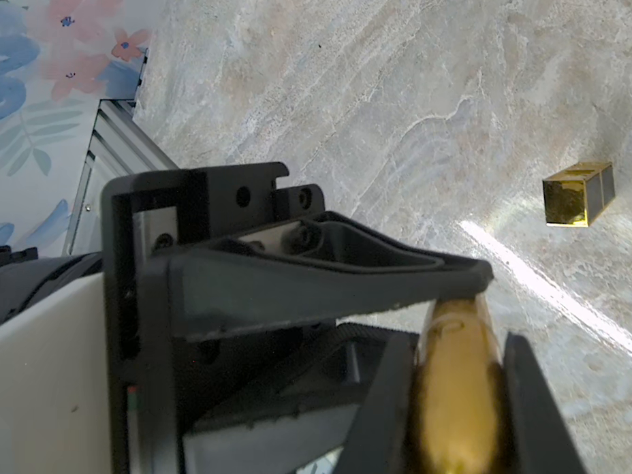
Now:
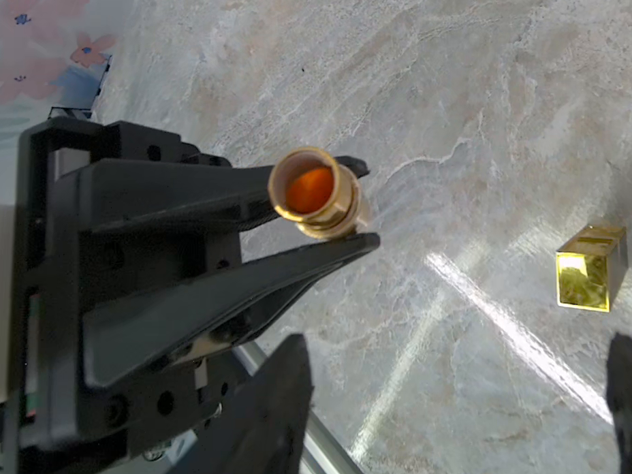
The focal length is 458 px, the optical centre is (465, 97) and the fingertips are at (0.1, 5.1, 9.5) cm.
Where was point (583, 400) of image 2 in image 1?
[580, 314]
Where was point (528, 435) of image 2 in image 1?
[537, 346]
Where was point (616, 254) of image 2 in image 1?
[597, 182]
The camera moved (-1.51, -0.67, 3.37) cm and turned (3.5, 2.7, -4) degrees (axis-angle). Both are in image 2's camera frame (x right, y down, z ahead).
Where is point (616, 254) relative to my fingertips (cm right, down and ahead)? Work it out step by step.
Same point in image 1: (597, 182)
Lens distortion: small
Without the rotation = (597, 182) rotated by (-3.5, -2.7, 4) degrees = (568, 218)
Parallax in x = 568 - 616 = -48 px
Pixels from centre = 568 - 465 = 103 px
Depth = (focal length * move right - pixels from centre * move ahead) / parallax = (458 * (-1.51) - 103 * 3.37) / (-48) = (-691.58 - 347.11) / (-48) = -1038.69 / (-48) = 21.6 cm
Right of the camera: about 7.2 cm
Down from the camera: about 7.0 cm
Offset = (right, down, depth) - fingertips = (7.2, 7.0, 21.6) - (0.1, 5.1, 9.5) = (7.1, 1.9, 12.1) cm
Is that point where the fingertips would close? no
